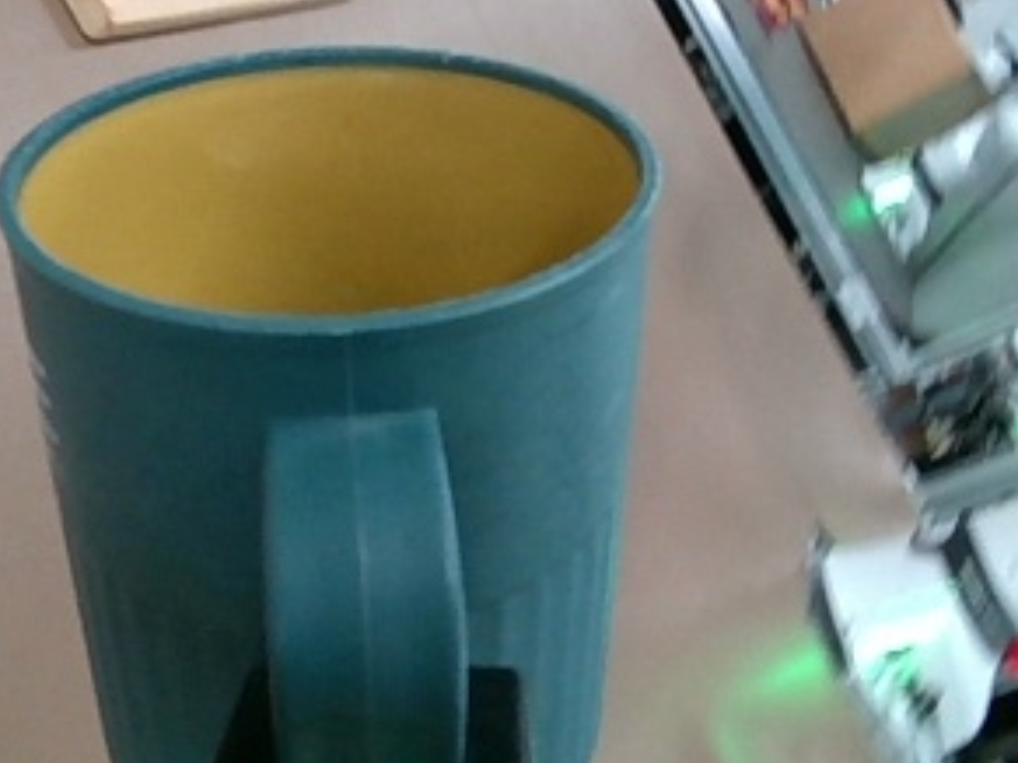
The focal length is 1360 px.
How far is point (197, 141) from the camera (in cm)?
18.5
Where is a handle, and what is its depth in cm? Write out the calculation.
Position in the image: (358, 516)
Edge pixels: (278, 738), (463, 723)
Size in pixels = sqrt((463 - 278)^2 + (738 - 723)^2) = 186 px
True size: about 1.6 cm
Depth = focal length * true size / size in pixels = 1360 * 1.6 / 186 = 11.7 cm
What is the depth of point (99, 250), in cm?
17.2
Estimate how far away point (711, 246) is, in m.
1.516
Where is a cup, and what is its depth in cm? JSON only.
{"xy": [334, 278], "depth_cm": 19.8}
